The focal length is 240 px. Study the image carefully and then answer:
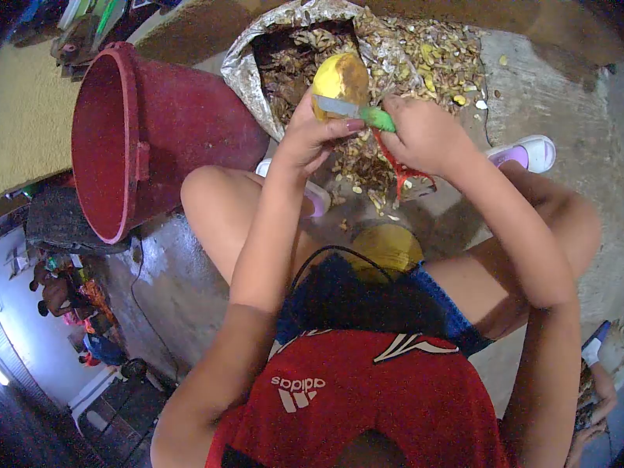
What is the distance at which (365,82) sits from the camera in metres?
0.225

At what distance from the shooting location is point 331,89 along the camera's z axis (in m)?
0.211

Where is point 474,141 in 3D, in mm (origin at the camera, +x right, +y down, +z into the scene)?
(466, -268, 544)

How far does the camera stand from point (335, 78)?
204mm

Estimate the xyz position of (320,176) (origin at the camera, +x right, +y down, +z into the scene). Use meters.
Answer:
(0.026, -0.179, 0.735)

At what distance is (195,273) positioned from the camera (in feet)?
3.454

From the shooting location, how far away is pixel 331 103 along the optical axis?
0.212 metres

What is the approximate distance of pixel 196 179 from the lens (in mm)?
336

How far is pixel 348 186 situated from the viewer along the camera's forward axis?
72.3cm

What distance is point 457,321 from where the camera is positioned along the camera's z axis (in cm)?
29.1

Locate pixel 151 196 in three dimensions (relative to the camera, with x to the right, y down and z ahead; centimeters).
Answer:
(-82.0, -18.9, 102.2)

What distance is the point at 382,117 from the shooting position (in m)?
0.222
